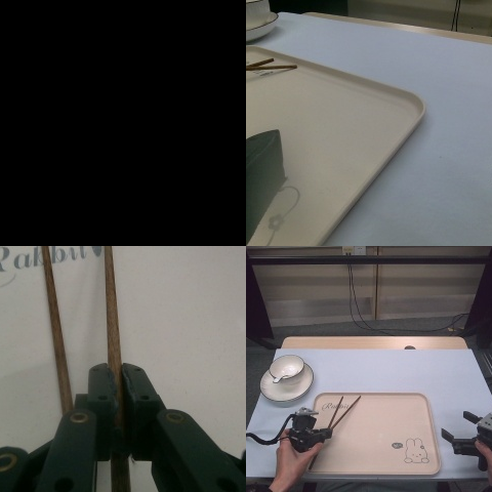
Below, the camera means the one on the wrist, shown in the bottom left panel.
Measured from the camera, the farther of the loose chopstick at (x=56, y=338) and pixel (x=148, y=331) is pixel (x=148, y=331).
Seen from the camera, pixel (x=104, y=340) lies at a depth of 145 mm.
Weighing pixel (x=67, y=329) against pixel (x=204, y=347) for camera distance, the nearer is pixel (x=67, y=329).
Taking depth into account, the loose chopstick at (x=56, y=338) and pixel (x=204, y=347) are 111 mm apart.
The vector from pixel (x=82, y=273) to pixel (x=103, y=403) has a length of 116 mm.
With pixel (x=82, y=273) set to zero depth, pixel (x=218, y=345) sits at 28 mm.
Going straight from pixel (x=104, y=340) to pixel (x=148, y=331) covers 36 mm.
